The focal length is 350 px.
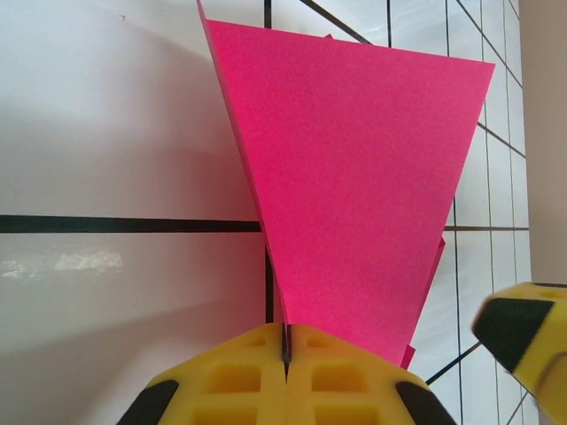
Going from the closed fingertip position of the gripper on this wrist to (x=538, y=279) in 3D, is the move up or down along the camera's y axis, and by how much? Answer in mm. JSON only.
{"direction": "down", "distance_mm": 63}

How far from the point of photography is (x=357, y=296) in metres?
0.114

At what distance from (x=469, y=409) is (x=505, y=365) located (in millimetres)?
201

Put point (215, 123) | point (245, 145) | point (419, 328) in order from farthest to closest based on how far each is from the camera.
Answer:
point (419, 328)
point (215, 123)
point (245, 145)

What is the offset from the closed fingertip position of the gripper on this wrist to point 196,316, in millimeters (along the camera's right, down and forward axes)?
(-28, -3, 14)

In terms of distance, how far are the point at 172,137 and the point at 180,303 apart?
1.96 inches

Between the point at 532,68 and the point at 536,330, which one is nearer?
the point at 536,330

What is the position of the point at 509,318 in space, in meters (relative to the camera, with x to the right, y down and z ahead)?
(0.079, 0.036, 0.121)

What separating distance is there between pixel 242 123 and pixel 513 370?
0.408 feet

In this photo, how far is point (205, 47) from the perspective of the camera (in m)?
0.115

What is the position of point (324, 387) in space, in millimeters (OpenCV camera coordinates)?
(9, 36, 74)

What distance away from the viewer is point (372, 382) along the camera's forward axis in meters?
0.065

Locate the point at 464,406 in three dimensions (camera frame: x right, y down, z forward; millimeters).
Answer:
(143, 150, 270)

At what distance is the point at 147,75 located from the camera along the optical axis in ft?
0.329

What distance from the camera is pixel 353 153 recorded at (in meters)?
0.104

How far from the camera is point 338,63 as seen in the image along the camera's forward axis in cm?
9.7

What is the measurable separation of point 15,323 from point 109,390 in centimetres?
2.9

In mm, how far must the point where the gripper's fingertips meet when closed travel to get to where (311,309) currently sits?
20

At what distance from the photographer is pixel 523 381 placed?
0.121m

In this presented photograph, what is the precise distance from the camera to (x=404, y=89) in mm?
101

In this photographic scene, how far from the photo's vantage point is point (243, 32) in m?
0.088

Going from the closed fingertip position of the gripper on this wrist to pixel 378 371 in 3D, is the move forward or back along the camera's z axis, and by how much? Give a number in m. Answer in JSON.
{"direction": "back", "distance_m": 0.026}

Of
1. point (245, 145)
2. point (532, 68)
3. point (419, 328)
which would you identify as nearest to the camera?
point (245, 145)

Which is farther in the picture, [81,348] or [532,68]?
[532,68]

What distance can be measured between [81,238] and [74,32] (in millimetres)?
52

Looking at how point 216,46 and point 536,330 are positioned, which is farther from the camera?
point 536,330

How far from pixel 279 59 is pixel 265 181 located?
0.108ft
